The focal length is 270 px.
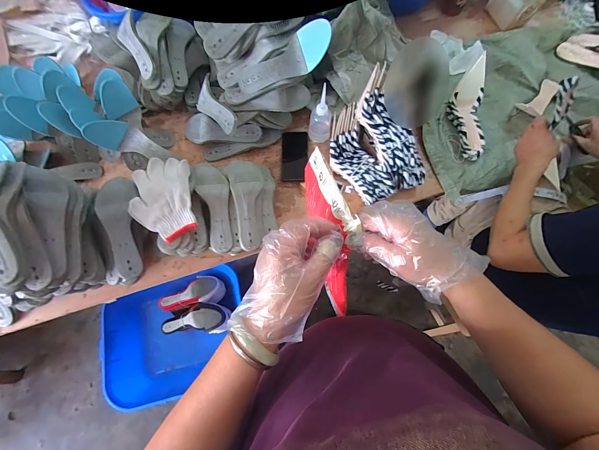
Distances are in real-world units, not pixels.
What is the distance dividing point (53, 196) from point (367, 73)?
2.579 ft

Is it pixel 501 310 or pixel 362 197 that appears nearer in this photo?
pixel 501 310

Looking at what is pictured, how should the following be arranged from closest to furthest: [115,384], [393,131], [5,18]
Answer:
[393,131] → [5,18] → [115,384]

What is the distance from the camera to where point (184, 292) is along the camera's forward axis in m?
1.216

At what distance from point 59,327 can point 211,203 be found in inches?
51.44

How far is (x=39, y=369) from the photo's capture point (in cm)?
129.7

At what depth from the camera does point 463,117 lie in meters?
0.788

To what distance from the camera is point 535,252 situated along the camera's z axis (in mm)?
544

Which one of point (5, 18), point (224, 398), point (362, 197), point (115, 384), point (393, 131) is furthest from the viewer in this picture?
point (115, 384)

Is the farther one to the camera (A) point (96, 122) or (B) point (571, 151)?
(B) point (571, 151)

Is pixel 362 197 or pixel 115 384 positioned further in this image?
pixel 115 384

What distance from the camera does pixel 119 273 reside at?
63.1 cm

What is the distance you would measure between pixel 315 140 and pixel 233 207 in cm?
32.3

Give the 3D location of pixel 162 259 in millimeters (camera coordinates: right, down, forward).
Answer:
(-360, 92, 707)

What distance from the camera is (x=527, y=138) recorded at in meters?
0.685

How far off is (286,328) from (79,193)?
0.604 meters

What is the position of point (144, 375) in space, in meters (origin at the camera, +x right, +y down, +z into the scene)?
(-0.695, 0.677, 1.210)

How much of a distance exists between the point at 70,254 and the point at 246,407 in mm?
530

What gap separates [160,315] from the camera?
131.4cm

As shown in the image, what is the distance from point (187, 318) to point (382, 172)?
1.019 meters

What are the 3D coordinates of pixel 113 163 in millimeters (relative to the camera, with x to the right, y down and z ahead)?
(-547, -180, 790)

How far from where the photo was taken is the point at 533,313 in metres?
0.790

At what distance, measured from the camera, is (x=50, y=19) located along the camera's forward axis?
2.828 feet
